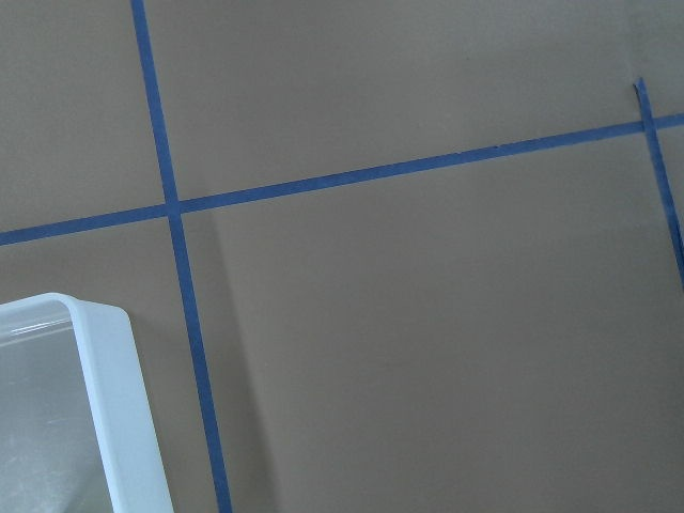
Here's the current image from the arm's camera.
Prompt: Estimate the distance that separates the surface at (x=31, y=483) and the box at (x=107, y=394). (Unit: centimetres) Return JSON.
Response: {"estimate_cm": 14.0}

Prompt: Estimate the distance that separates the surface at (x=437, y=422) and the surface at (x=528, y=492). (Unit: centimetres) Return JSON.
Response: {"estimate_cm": 9.0}

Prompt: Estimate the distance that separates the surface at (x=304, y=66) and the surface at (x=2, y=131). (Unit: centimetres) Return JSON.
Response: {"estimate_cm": 24.1}

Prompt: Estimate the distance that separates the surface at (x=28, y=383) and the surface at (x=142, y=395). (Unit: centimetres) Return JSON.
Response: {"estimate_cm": 8.9}

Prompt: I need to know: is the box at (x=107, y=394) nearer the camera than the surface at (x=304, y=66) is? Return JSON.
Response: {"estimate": true}

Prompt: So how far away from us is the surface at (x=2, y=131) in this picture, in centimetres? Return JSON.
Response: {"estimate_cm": 38.5}

